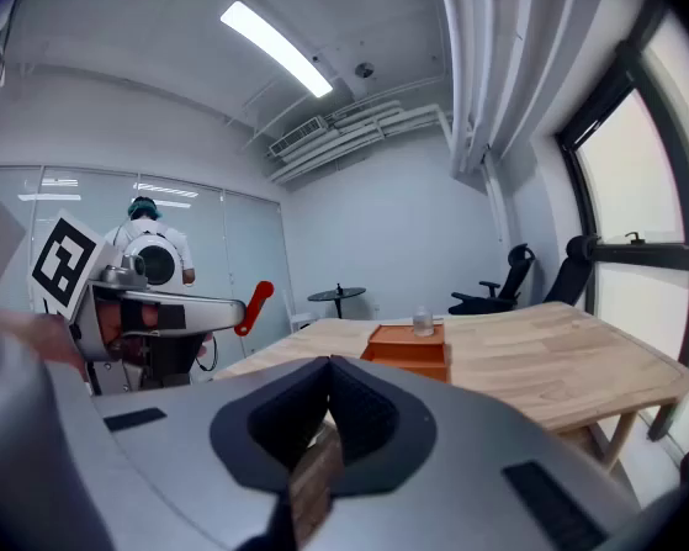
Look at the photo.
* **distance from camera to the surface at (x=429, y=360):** 1.8 ft
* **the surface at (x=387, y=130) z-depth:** 6.6 ft
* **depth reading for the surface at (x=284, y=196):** 10.0 ft
